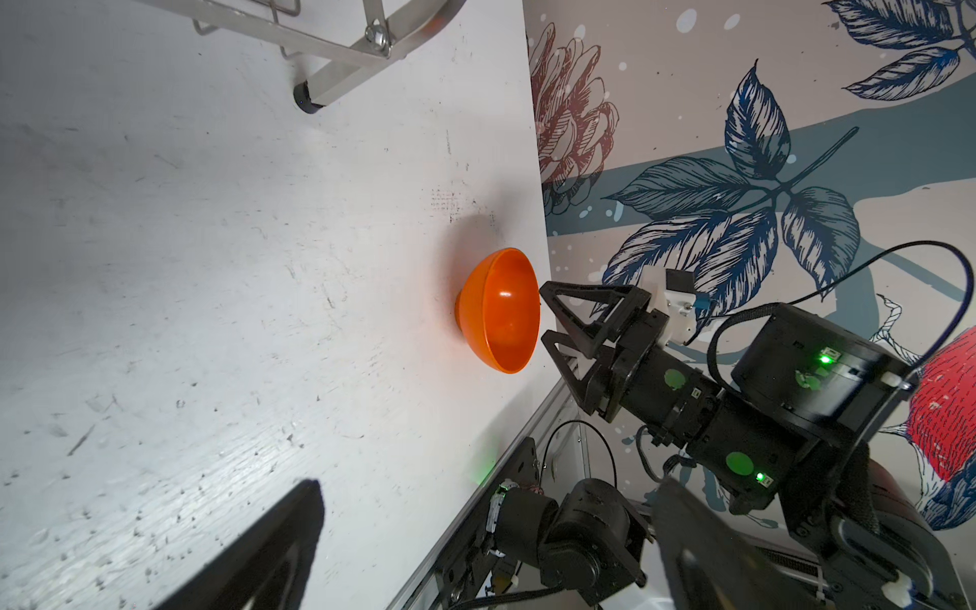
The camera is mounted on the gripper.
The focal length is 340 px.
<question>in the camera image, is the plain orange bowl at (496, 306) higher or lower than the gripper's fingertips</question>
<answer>Higher</answer>
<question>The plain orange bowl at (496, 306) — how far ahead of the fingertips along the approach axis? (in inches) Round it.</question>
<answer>10 inches</answer>
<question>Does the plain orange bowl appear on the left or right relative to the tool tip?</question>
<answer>Right</answer>
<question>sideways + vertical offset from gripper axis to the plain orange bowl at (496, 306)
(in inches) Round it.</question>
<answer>Right: 1 inch, then down: 3 inches</answer>
